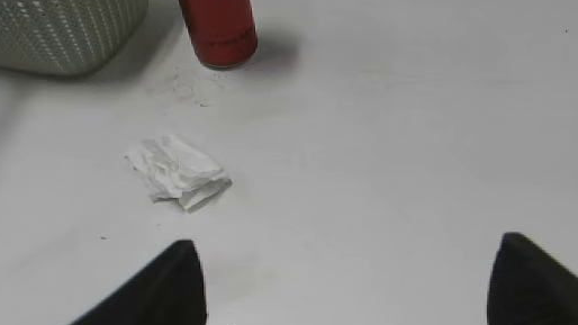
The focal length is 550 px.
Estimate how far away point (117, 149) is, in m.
0.41
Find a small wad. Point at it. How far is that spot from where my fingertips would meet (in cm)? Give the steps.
Where the fingertips would meet: pixel (350, 283), depth ≈ 12.1 cm
Small wad: pixel (175, 171), depth ≈ 37.9 cm
Ahead = object depth - fingertip depth = 37.9 - 12.1 = 25.8 cm
Right of the fingertips ≈ -12.2 cm
Down from the fingertips ≈ -2.3 cm
Straight-line distance = √(ahead² + right² + down²) = √(25.8² + (-12.2)² + (-2.3)²) = 28.6 cm
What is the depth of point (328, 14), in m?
0.50
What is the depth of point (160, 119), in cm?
42.2
